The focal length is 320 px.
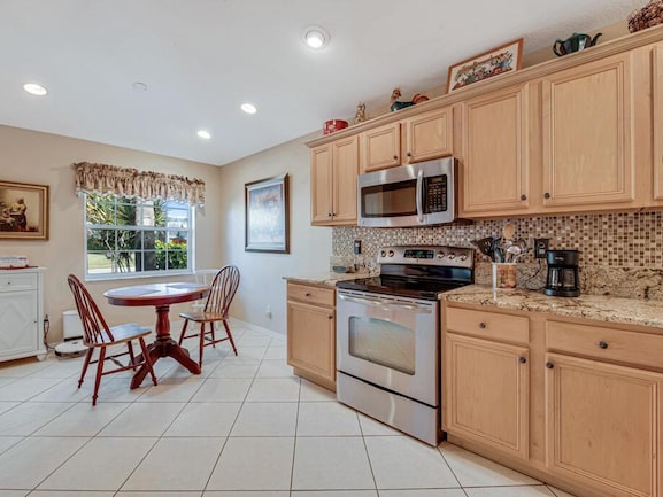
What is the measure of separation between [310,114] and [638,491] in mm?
3231

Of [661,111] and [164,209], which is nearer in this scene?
[661,111]

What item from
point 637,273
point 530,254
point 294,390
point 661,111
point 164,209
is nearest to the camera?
point 661,111

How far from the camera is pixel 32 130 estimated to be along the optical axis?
3.27m

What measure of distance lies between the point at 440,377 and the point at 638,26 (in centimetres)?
205

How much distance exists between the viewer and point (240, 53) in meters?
2.23

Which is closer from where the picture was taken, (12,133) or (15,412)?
(15,412)

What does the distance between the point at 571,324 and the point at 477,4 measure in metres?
1.73

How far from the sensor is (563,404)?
153 cm

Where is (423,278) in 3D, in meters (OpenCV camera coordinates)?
(0.70, 0.23, 2.50)

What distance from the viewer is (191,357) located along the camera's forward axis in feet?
10.7

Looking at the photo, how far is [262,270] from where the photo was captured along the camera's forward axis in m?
4.21

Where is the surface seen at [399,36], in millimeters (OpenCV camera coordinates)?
(425, -1350, 2051)

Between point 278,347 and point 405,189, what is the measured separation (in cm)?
237

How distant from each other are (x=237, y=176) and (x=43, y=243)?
7.84 ft

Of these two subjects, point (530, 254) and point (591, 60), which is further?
point (530, 254)

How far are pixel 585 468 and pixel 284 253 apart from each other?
3.10 m

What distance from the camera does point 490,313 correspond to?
1.74m

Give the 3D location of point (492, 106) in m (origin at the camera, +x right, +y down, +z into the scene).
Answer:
(0.97, -0.87, 1.99)

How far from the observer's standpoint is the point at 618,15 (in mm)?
1849

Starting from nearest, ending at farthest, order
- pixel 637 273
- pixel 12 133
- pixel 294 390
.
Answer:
pixel 637 273, pixel 294 390, pixel 12 133

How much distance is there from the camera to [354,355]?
231 cm

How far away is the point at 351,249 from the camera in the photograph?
3145 millimetres
